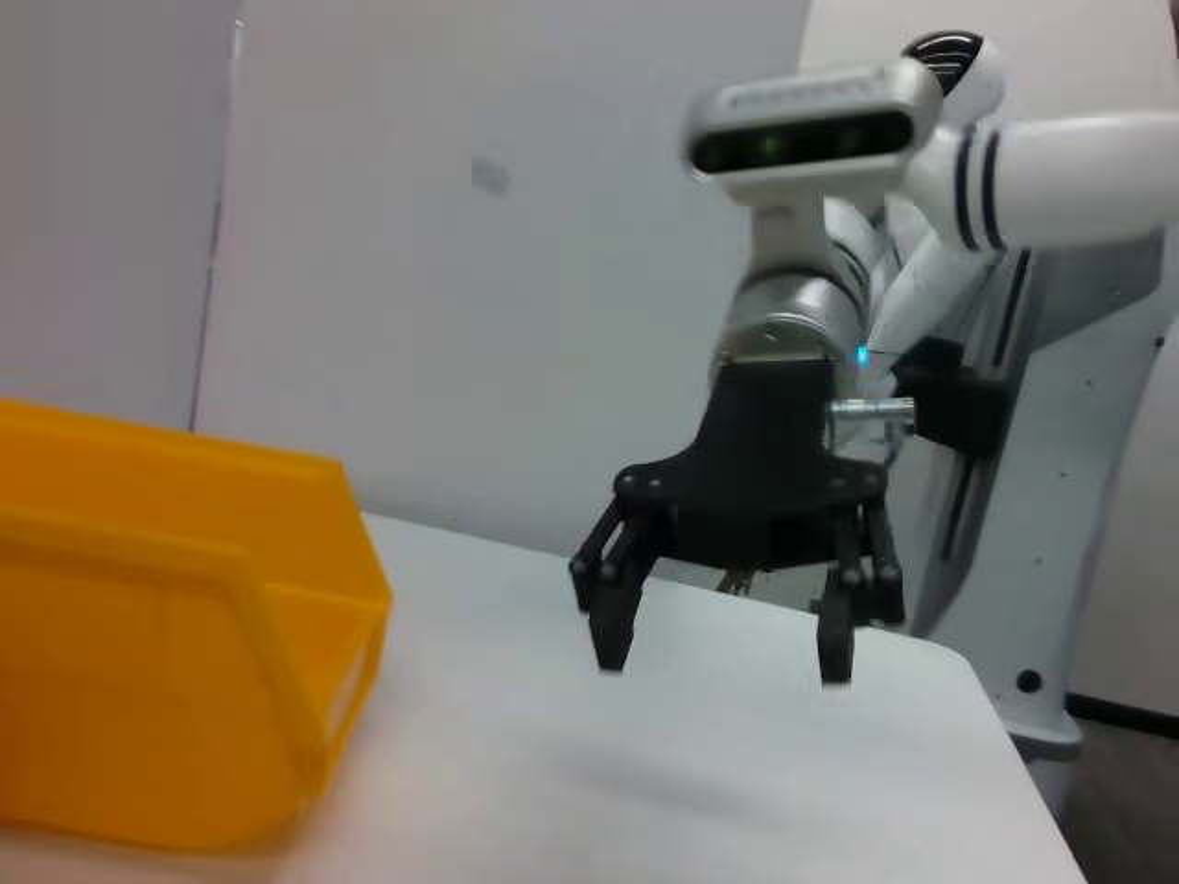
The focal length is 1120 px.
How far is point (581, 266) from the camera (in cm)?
84.4
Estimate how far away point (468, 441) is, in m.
0.873
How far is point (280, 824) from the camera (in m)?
0.434
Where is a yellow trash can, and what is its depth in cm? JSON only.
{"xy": [194, 590], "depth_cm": 37.0}
